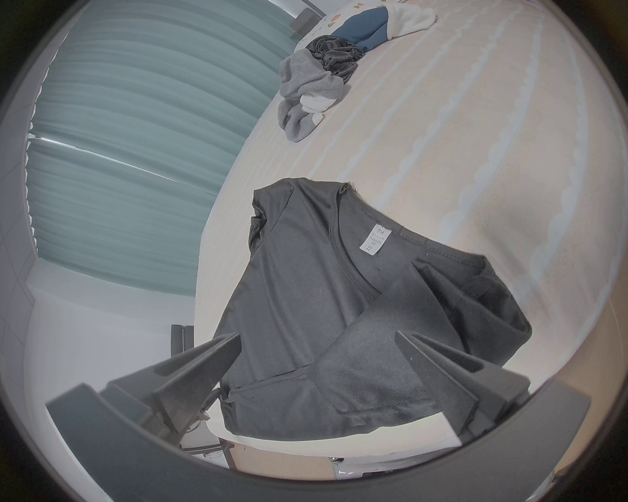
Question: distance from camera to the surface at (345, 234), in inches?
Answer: 7.9 inches

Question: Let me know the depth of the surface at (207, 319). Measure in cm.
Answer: 62.8 centimetres

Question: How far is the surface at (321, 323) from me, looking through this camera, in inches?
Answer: 7.4 inches

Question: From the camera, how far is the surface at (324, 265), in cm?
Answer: 20.6 centimetres

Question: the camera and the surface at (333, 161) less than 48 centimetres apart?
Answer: yep

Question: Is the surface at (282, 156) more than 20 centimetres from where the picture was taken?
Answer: yep

